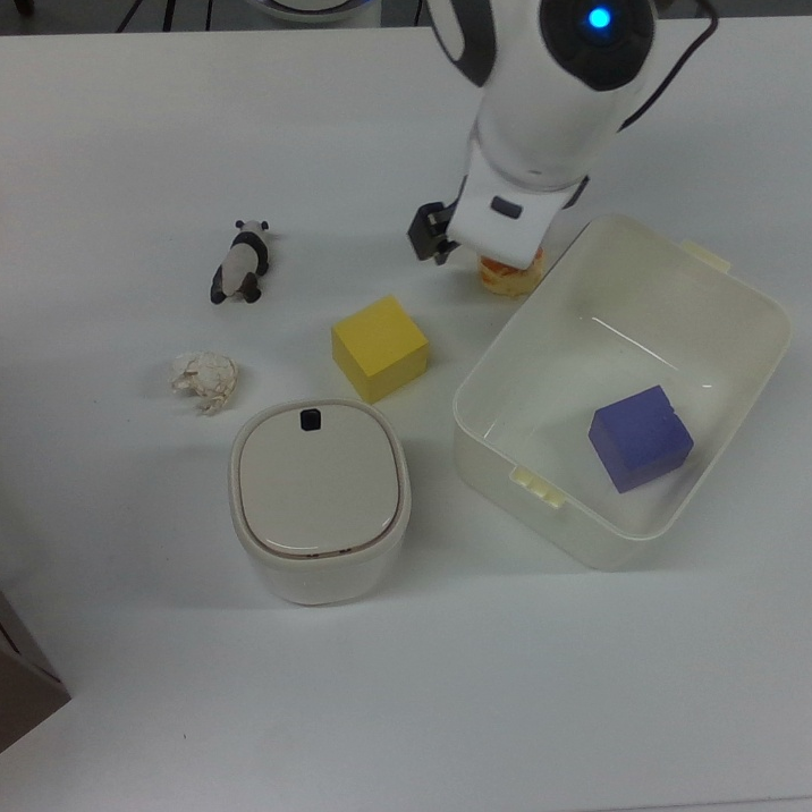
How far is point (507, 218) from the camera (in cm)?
69.3
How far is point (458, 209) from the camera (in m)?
0.694
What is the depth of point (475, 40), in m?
0.616
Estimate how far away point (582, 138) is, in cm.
61.2
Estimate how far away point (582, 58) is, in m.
0.561
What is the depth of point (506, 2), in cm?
59.0
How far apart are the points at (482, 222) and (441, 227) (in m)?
0.105
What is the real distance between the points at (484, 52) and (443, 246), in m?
0.240
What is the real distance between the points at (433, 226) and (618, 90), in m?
0.241
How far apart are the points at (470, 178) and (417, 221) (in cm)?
12.6
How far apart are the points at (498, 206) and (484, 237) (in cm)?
2.3
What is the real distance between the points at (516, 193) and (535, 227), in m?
0.027
